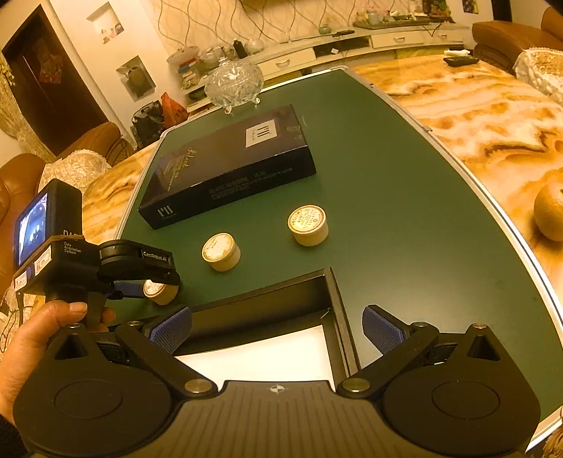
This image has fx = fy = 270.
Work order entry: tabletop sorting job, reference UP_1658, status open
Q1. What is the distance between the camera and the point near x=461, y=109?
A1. The point near x=461, y=109 sits about 0.403 metres away.

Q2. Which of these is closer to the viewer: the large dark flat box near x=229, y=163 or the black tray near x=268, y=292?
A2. The black tray is closer to the camera.

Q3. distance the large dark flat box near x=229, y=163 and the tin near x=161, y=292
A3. That's roughly 0.194 metres.

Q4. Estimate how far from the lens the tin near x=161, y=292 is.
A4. The depth is 0.285 metres.

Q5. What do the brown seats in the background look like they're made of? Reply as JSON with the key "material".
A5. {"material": "leather or a leather-like material"}

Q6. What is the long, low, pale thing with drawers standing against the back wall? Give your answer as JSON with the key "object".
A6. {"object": "cabinet"}

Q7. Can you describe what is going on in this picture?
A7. A hand is holding a black gripper device over a dark green surface, where there are a few small round pale objects, a closed dark box and an open black one. Behind it is a room with brown seats, a long low cabinet and a pale patterned wall.

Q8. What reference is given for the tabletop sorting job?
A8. UP_1658

